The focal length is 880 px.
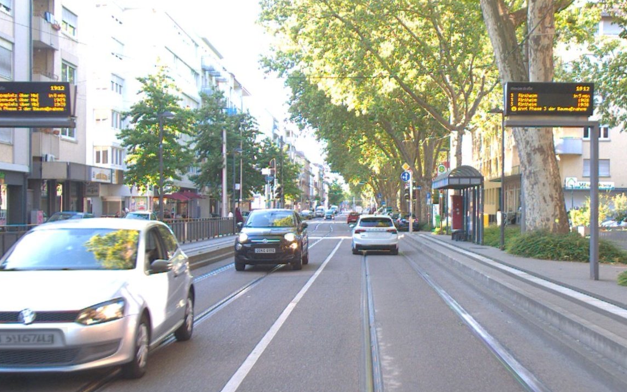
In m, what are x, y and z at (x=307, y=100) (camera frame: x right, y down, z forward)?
(-0.43, -7.24, 70.65)

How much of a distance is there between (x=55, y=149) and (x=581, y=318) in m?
40.3

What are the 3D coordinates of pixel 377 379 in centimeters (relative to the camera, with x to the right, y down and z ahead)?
(60, 163, 820)

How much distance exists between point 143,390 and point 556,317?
547 cm

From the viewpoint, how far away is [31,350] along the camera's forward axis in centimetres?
822

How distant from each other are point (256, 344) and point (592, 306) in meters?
4.29

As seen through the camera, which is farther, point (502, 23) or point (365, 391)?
point (502, 23)

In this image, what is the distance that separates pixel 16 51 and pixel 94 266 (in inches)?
1408

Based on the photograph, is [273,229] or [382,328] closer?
[382,328]

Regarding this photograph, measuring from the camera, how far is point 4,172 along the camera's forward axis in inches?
1610

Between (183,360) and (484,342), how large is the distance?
3.60 meters

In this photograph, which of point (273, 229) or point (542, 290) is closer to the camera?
point (542, 290)

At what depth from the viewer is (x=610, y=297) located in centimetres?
1221

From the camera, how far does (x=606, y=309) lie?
10.6 m

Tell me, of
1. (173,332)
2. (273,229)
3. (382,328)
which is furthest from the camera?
(273,229)

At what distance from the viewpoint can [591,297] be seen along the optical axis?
40.3ft

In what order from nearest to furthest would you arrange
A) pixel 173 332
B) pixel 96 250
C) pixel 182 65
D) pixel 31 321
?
pixel 31 321, pixel 173 332, pixel 96 250, pixel 182 65

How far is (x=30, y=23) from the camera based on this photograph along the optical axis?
4363 centimetres

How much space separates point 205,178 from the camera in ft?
247

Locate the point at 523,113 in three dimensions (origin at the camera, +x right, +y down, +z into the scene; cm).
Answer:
(388, -145, 1608)

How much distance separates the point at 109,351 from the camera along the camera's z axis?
821 cm

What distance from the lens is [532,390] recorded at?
7.61m

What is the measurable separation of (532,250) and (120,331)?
1780 centimetres
